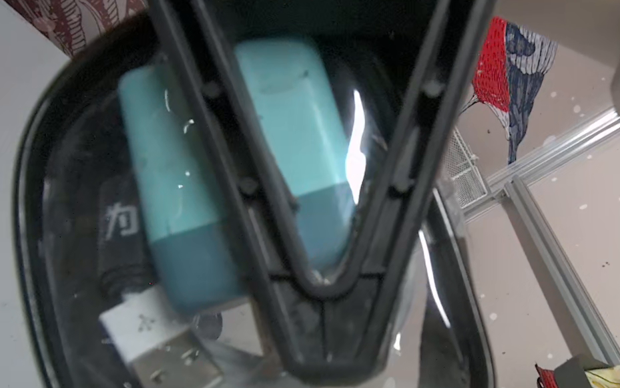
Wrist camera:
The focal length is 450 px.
**Question:** Which has the lower depth value, the teal charger @ <169, 177> or the spot at pixel <59, 5>?
A. the spot at pixel <59, 5>
B. the teal charger @ <169, 177>
**Answer:** B. the teal charger @ <169, 177>

**Question:** Find out if the spot at pixel <601, 372> is farther than 70 cm from the camera
A. No
B. Yes
**Answer:** A. No

**Question:** How far into the scene is the USB plug @ <163, 353>, counting from the camera?
A. 8.9 cm
B. 5.9 cm
**Answer:** A. 8.9 cm

**Question:** How much distance separates the camera from the spot at pixel <580, 141>?
A. 77.0 cm
B. 47.4 cm
**Answer:** A. 77.0 cm

**Question:** Is the spot at pixel <570, 247> in excess of 94 cm from the lens?
A. No
B. Yes
**Answer:** A. No

**Question:** How far into the scene is the spot at pixel <216, 230>, counting from the camera?
A. 36.1 cm
B. 8.0 cm
C. 21.8 cm
D. 13.2 cm
**Answer:** B. 8.0 cm

**Question:** Estimate the distance from the camera to the spot at pixel <183, 384>.
A. 13.4 cm
B. 20.5 cm
C. 8.8 cm
**Answer:** C. 8.8 cm

**Question:** How far does the camera sit from the spot at pixel <223, 75>?
A. 3.0 cm
B. 4.8 cm
C. 1.8 cm
D. 7.8 cm
**Answer:** D. 7.8 cm

